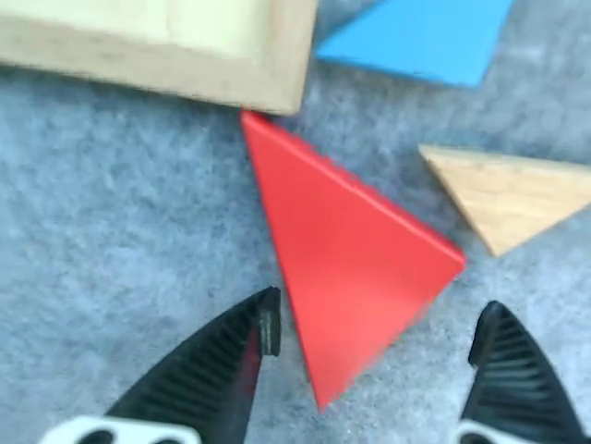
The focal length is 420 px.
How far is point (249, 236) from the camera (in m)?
0.11
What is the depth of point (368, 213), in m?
0.10
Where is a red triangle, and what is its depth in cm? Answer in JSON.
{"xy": [351, 278], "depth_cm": 10.6}
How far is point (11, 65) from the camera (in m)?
0.09
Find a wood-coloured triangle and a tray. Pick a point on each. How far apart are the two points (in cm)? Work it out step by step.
Wood-coloured triangle: at (508, 194), depth ≈ 9.7 cm
Tray: at (186, 65), depth ≈ 8.7 cm
Offset across the image ≈ 7.7 cm
Depth offset = 9.7 - 8.7 = 1.0 cm
Distance = √(offset across the image² + depth offset²) = √(7.7² + 1.0²) = 7.8 cm
